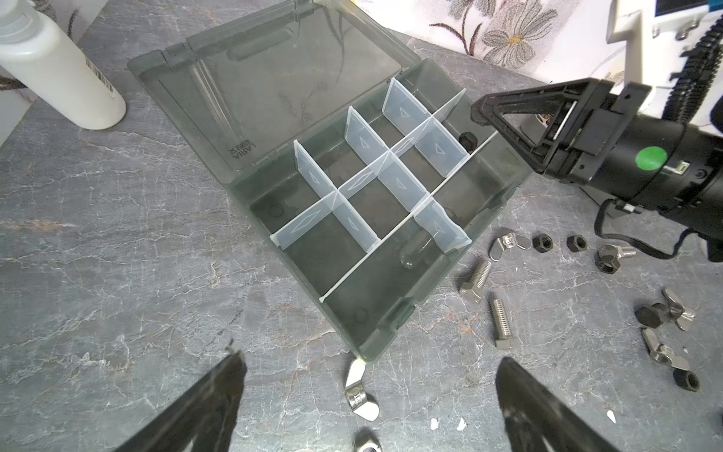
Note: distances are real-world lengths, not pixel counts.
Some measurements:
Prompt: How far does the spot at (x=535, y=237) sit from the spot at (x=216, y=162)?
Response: 15.7in

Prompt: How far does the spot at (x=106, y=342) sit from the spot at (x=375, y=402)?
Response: 9.6in

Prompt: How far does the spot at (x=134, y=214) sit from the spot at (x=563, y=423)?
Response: 13.5in

